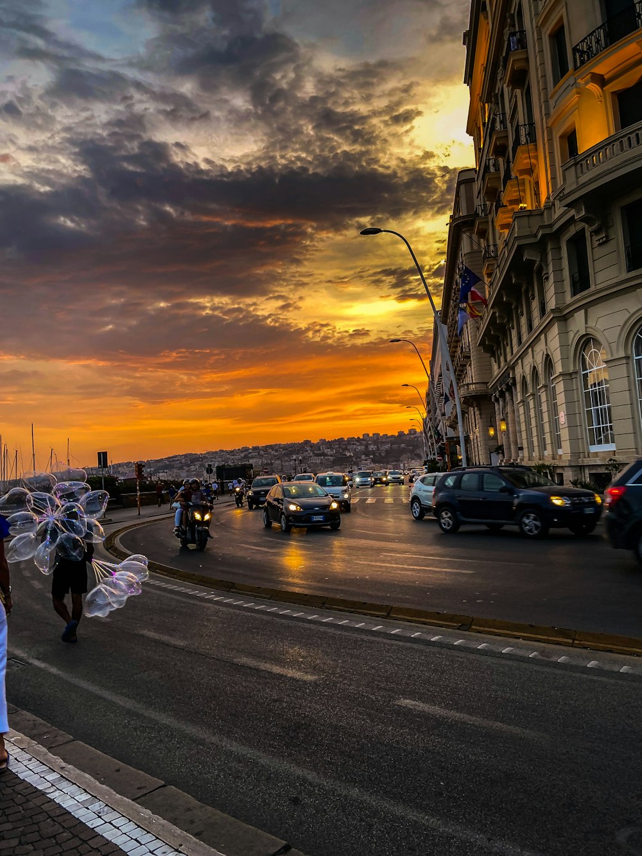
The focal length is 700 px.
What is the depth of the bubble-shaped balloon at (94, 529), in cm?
791.8
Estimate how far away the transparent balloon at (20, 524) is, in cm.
761.3
